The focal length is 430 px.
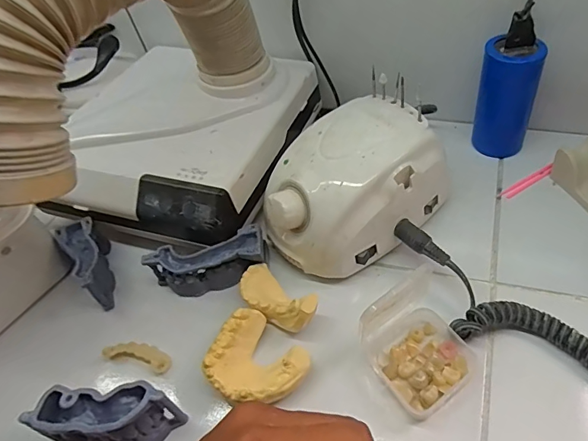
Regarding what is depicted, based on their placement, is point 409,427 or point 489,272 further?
point 489,272

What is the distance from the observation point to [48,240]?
37.0cm

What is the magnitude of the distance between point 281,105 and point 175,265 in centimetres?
16.2

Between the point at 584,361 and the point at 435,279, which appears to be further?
the point at 435,279

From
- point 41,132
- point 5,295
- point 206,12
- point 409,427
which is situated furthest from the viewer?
point 5,295

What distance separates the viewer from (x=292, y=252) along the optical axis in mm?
328

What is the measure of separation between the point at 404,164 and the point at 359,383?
154 mm

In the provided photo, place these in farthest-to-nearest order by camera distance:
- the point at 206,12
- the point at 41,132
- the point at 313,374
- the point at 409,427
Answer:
the point at 206,12 → the point at 313,374 → the point at 409,427 → the point at 41,132

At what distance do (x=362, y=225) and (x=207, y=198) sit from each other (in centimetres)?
11.6

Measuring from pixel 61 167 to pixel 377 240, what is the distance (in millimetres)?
200

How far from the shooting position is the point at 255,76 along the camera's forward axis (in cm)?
38.1

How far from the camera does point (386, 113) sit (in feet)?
1.07

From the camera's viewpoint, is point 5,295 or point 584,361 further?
point 5,295

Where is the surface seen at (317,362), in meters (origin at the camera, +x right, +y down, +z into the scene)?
(0.017, 0.096, 0.292)

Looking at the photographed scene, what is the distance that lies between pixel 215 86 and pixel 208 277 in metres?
0.17

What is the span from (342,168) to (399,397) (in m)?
0.16

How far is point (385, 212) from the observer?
1.003ft

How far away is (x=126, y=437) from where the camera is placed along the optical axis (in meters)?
0.27

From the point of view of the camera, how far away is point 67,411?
0.27 meters

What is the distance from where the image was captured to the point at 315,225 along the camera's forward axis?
1.003 feet

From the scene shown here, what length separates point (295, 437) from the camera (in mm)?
196

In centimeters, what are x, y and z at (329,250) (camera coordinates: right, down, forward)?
(2.7, 2.2, 30.9)

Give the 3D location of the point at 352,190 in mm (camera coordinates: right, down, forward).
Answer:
(42, -21, 294)
